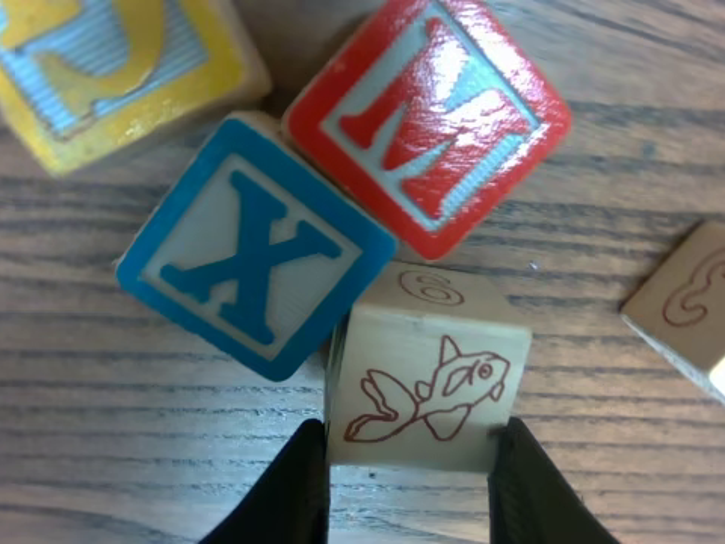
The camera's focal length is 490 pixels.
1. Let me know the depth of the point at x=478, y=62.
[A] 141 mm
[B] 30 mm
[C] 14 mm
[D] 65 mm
[D] 65 mm
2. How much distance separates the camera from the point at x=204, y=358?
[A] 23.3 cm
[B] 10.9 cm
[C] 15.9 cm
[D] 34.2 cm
[B] 10.9 cm
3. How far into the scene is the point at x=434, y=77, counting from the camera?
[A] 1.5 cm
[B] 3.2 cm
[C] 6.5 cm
[C] 6.5 cm
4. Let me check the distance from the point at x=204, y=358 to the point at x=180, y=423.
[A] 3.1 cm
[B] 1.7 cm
[B] 1.7 cm
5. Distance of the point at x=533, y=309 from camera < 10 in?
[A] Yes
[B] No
[A] Yes
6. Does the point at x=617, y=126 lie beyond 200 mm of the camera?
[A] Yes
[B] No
[B] No
